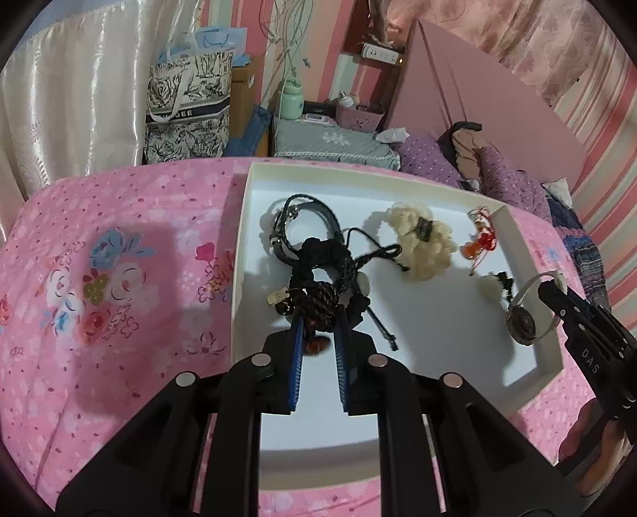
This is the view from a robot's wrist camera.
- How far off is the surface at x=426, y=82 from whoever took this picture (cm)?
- about 73.6 cm
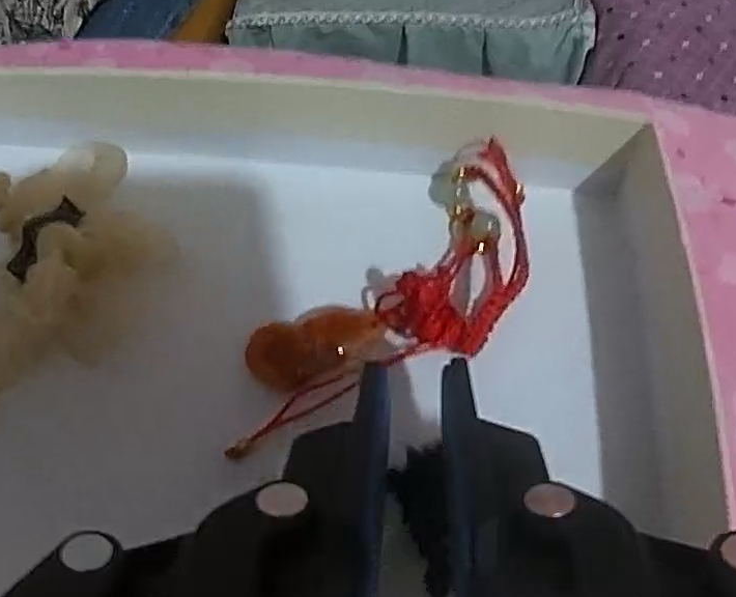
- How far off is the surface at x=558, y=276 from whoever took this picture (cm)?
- about 17.4 cm
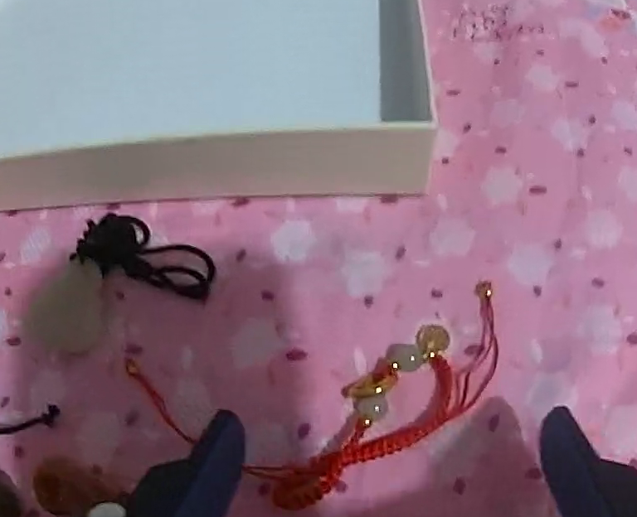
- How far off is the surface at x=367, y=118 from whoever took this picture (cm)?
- about 19.9 cm
